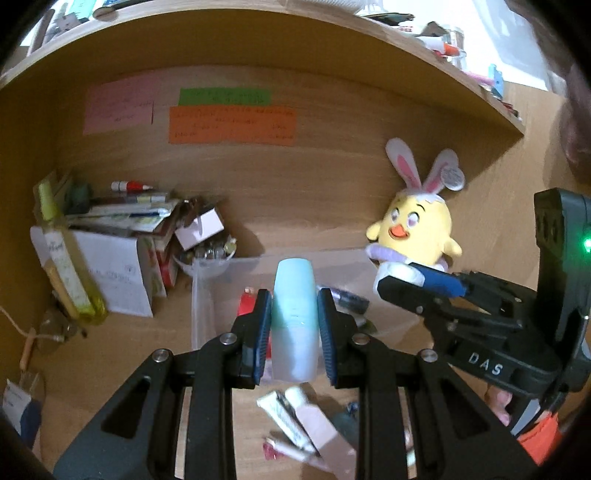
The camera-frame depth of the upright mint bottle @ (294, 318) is 110 millimetres.
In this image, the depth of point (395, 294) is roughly 145 millimetres.
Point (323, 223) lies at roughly 453 millimetres from the camera.
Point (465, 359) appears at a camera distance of 74 millimetres.
